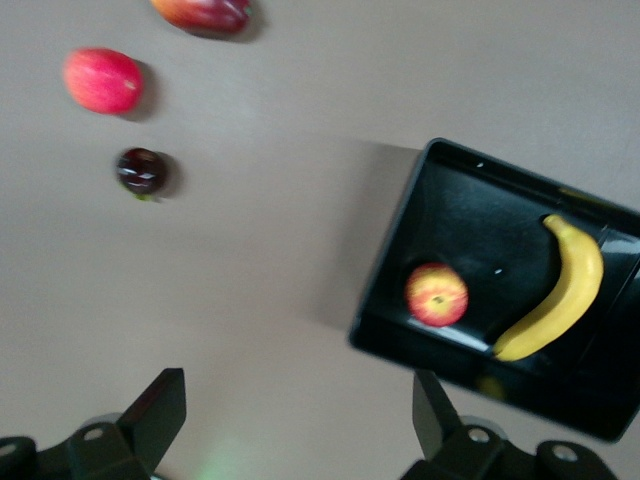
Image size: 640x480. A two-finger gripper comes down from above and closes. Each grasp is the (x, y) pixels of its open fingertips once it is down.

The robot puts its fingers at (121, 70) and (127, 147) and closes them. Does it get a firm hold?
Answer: No

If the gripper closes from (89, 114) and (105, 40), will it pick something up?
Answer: Yes

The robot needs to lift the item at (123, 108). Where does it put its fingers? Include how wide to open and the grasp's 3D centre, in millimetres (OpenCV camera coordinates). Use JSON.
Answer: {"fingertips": [[103, 121], [113, 42]], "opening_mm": 90, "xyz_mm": [-256, -192, 458]}

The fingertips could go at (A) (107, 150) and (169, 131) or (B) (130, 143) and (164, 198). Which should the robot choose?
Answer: B

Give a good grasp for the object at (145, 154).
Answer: [[142, 139], [153, 203]]

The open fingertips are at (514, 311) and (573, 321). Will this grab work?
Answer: Yes

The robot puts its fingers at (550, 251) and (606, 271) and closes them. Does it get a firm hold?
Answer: No

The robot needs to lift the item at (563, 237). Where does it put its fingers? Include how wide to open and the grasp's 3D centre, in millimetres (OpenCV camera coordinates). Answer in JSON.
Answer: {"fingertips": [[508, 307], [577, 326]], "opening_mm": 90, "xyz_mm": [277, 92, 485]}

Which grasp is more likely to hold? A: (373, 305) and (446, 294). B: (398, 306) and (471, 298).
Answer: B

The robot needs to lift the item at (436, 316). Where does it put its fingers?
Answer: [[401, 306], [467, 277]]

